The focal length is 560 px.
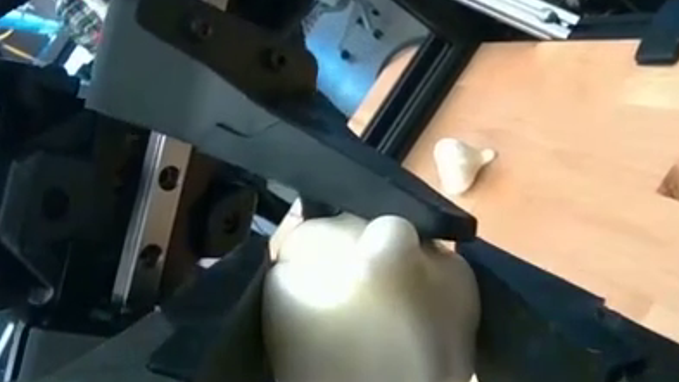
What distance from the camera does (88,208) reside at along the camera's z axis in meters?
0.133

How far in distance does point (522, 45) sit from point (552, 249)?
0.199 m

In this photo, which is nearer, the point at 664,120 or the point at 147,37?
the point at 147,37

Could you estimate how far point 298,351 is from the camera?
85 millimetres

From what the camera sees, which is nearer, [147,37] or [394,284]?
[394,284]

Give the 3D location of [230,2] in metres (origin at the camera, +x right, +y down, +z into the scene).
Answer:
(-0.030, -0.051, 0.149)

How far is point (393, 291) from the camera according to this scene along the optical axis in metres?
0.081

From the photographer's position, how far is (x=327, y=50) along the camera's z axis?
12.227 ft

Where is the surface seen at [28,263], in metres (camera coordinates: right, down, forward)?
(-0.071, 0.017, 0.126)

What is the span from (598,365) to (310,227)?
48mm

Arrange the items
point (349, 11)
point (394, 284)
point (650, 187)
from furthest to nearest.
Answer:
point (349, 11)
point (650, 187)
point (394, 284)

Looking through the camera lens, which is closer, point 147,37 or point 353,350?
point 353,350

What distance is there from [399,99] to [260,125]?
0.436 metres

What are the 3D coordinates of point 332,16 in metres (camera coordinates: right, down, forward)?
(-0.051, -1.180, 3.732)

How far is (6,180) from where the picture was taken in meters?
0.128

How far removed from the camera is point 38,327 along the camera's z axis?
0.125m

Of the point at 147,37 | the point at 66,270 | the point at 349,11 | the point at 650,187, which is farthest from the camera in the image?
the point at 349,11

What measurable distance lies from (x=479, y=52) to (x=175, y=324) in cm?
46.6

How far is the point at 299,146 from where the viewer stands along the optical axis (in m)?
0.101

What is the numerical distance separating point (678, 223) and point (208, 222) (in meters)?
0.213

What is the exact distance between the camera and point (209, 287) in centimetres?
7.8

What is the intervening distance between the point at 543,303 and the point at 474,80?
42.0 cm

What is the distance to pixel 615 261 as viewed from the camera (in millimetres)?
273
